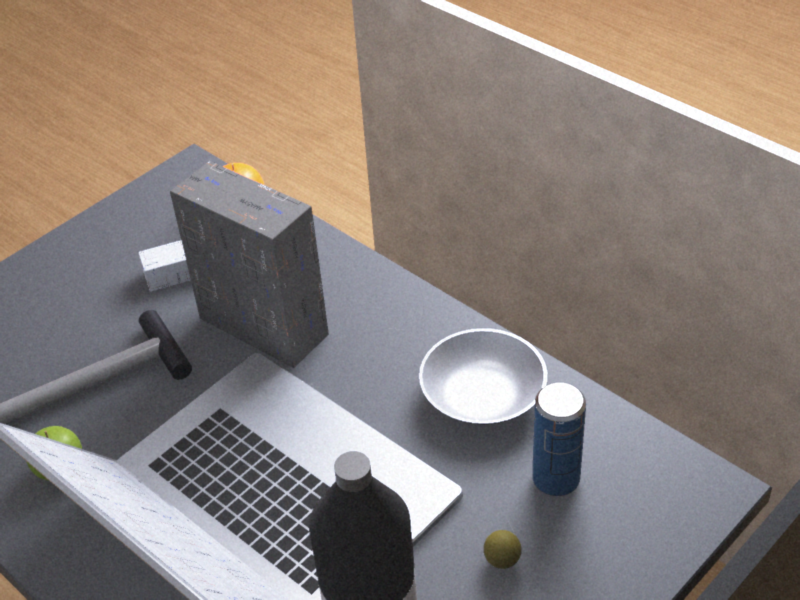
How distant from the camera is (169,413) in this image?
57.47 inches

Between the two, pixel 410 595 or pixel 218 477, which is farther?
pixel 218 477

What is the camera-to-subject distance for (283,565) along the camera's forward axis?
128.1cm

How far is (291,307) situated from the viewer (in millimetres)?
1442

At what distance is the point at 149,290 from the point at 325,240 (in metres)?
0.25

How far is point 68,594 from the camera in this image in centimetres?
128.5

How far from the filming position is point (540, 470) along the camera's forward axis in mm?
1320

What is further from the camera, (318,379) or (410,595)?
(318,379)

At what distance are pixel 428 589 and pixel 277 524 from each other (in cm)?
18.0

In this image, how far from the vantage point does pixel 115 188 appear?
296.5 cm

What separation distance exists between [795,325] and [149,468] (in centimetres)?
89.7

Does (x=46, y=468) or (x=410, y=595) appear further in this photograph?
(x=46, y=468)

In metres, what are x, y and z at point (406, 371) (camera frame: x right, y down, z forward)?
(0.008, 0.087, 1.488)

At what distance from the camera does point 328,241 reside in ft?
5.48

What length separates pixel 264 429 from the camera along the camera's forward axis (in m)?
1.42

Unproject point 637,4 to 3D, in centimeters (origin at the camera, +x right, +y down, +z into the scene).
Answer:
(67.0, -83.3, 344.2)

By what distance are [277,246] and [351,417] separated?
220 mm

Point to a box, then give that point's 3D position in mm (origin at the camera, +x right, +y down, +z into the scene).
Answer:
(252,261), at (-170, -44, 1409)

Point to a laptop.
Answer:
(235, 484)
